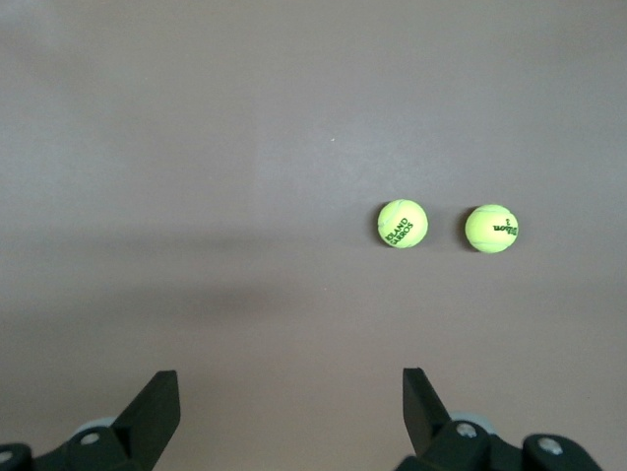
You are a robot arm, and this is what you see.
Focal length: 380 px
1. How far is the surface at column 421, row 413 from me, looking through this camera?
A: 0.074 m
B: 0.121 m
B
2. How long would a straight line from the surface at column 606, row 175 to the surface at column 233, row 48 be?
A: 0.859 m
B: 0.584 m
C: 0.270 m
D: 0.397 m
B
3. What is the depth value of the surface at column 532, row 23?
A: 0.806 m
B: 0.370 m
C: 0.546 m
C
4. Length of the straight line joining the surface at column 122, row 344 and the surface at column 82, row 48?
A: 0.765 m
B: 1.381 m
C: 0.424 m
C
